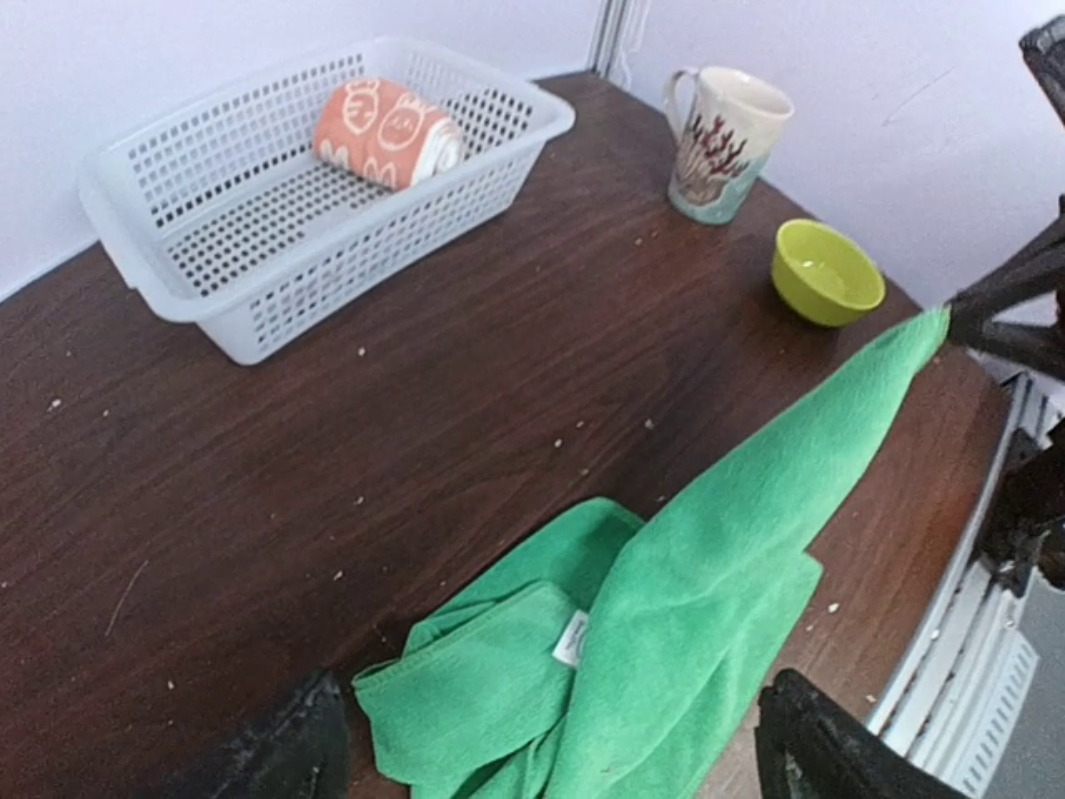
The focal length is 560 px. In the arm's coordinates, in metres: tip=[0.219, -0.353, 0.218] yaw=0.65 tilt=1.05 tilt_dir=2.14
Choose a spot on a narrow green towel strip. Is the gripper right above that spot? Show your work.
Narrow green towel strip: at (696, 591)
Going straight down, the gripper lands at: (494, 741)
Gap right in the image ≈ 0.098 m
Gap up in the image ≈ 0.074 m
Image right, in the arm's axes = (cos(yaw), sin(yaw)) = (cos(0.65), sin(0.65)) = (0.796, 0.605)
Image up, in the arm's axes = (-sin(yaw), cos(yaw)) = (-0.605, 0.796)
Move = gap right × image right + gap up × image up = 0.098 × (0.796, 0.605) + 0.074 × (-0.605, 0.796) = (0.033, 0.118) m
New position = tip + move = (0.219, -0.353) + (0.033, 0.118) = (0.252, -0.235) m
Length of the move = √(0.033² + 0.118²) = 0.123 m
Lined up (within 0.02 m)? 0.123 ≥ 0.02, so no
